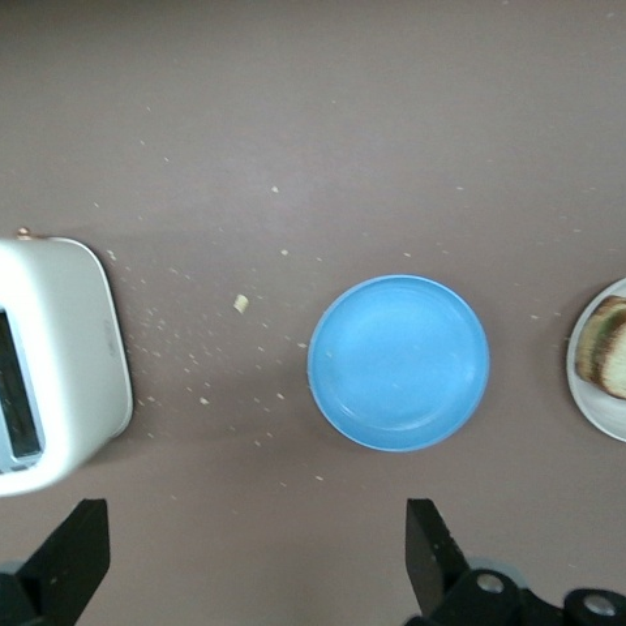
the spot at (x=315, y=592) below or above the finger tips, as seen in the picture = below
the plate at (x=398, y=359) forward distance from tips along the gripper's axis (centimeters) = 41.3
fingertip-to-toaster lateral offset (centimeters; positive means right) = -24.1
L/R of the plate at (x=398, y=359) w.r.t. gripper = right
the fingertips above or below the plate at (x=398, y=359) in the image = below
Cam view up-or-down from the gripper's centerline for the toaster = up
